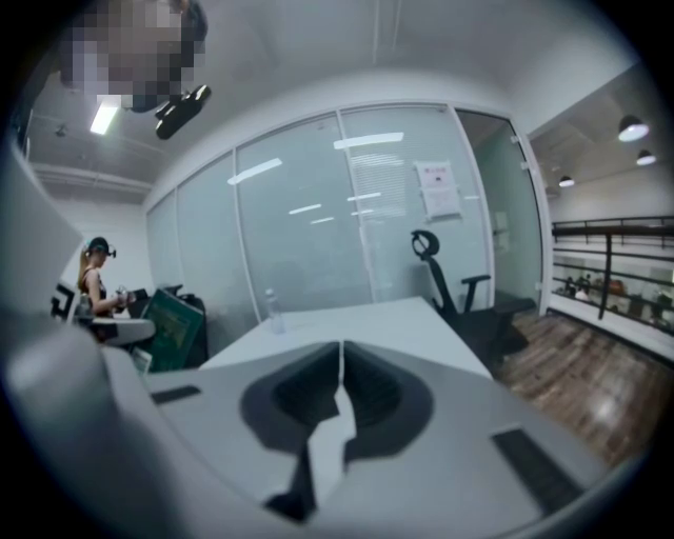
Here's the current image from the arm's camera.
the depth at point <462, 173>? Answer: around 1.038 m
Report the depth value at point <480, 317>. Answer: around 0.885 m
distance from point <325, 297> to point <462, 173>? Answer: around 1.586 m
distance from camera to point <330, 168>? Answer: around 1.175 m
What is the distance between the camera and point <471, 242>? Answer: around 1.095 m
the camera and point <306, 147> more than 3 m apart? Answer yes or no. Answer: no
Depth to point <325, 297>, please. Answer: around 1.284 m
